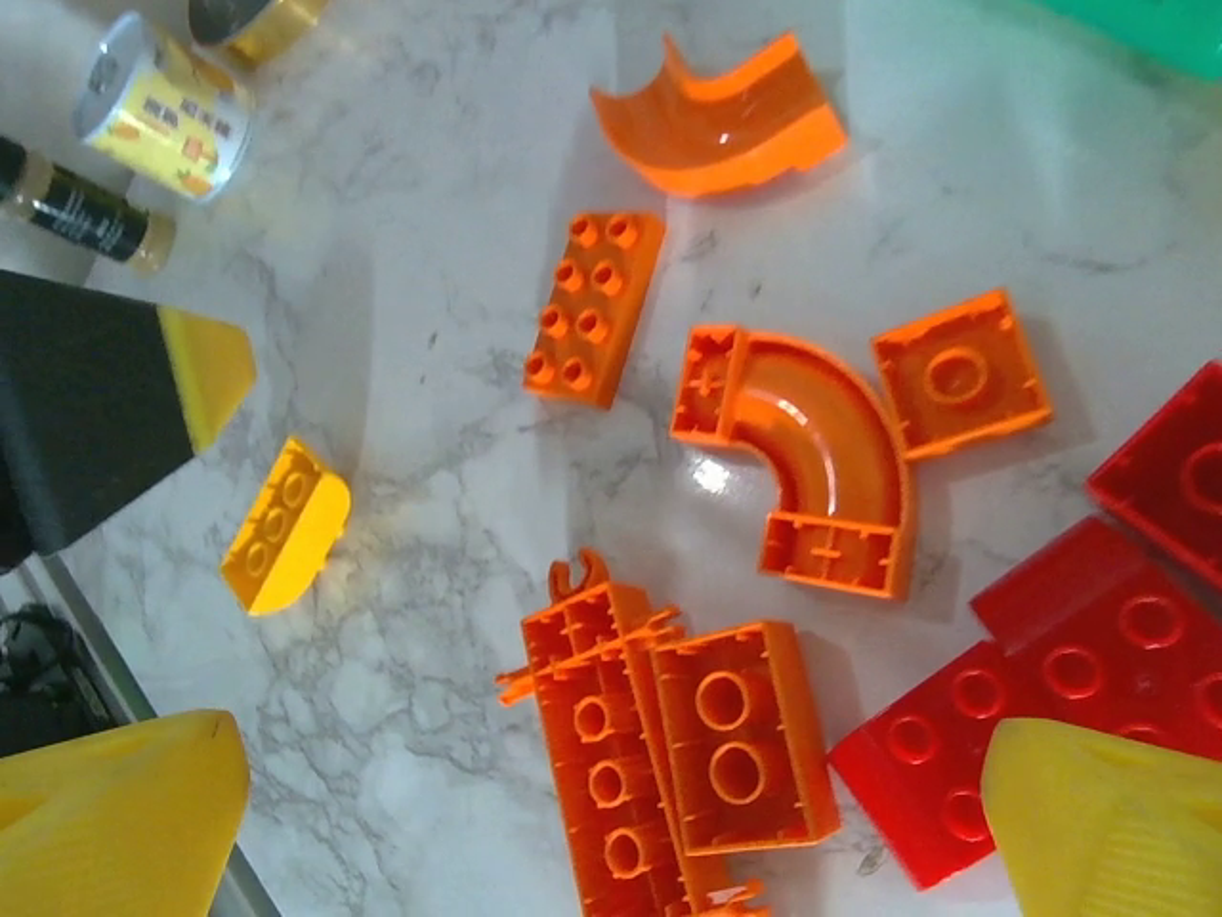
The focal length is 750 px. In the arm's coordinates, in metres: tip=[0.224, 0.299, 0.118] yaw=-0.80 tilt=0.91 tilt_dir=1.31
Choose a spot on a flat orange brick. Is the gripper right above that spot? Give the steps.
Flat orange brick: pixel (596, 306)
Spot straight below the gripper: (839, 735)
Error right in the picture ≈ -0.068 m
Error up in the picture ≈ 0.127 m
Picture right, in the arm's axes = (cos(yaw), sin(yaw)) = (cos(-0.80), sin(-0.80)) = (0.697, -0.717)
Picture up, in the arm's axes = (-sin(yaw), cos(yaw)) = (0.717, 0.697)
Move = error right · picture right + error up · picture up = -0.068 · (0.697, -0.717) + 0.127 · (0.717, 0.697) = (0.044, 0.137) m
New position = tip + move = (0.224, 0.299) + (0.044, 0.137) = (0.268, 0.436) m
Distance to move = √(0.044² + 0.137²) = 0.144 m
Lined up (within 0.02 m)? 0.144 ≥ 0.02, so no
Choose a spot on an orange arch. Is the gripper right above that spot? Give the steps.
Orange arch: pixel (722, 115)
Spot straight below the gripper: (839, 735)
Error right in the picture ≈ -0.019 m
Error up in the picture ≈ 0.174 m
Picture right, in the arm's axes = (cos(yaw), sin(yaw)) = (cos(-0.80), sin(-0.80)) = (0.697, -0.717)
Picture up, in the arm's axes = (-sin(yaw), cos(yaw)) = (0.717, 0.697)
Move = error right · picture right + error up · picture up = -0.019 · (0.697, -0.717) + 0.174 · (0.717, 0.697) = (0.112, 0.135) m
New position = tip + move = (0.224, 0.299) + (0.112, 0.135) = (0.336, 0.434) m
Distance to move = √(0.112² + 0.135²) = 0.175 m
Lined up (within 0.02 m)? 0.175 ≥ 0.02, so no
